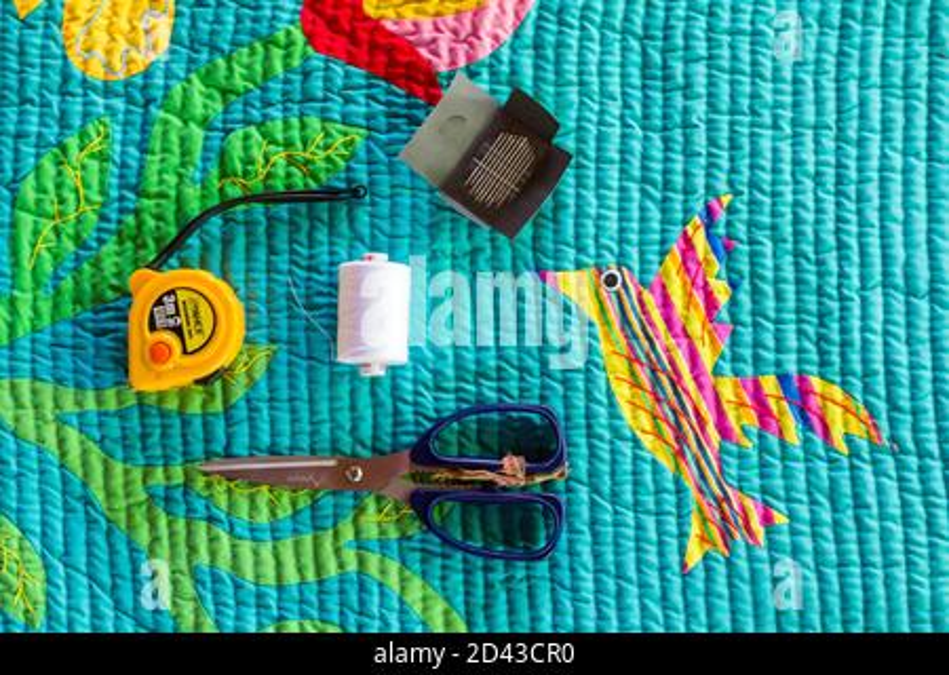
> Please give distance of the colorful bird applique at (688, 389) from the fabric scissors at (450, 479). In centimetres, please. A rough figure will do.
about 15 cm
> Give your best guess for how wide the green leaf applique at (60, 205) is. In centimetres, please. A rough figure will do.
about 5 cm
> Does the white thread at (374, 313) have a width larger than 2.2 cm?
yep
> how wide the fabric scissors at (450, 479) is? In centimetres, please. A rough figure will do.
about 7 cm
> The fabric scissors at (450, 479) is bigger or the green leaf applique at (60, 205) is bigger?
the fabric scissors
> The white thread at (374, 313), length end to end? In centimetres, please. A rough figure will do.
about 7 cm
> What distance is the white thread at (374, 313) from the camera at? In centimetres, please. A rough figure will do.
about 96 cm
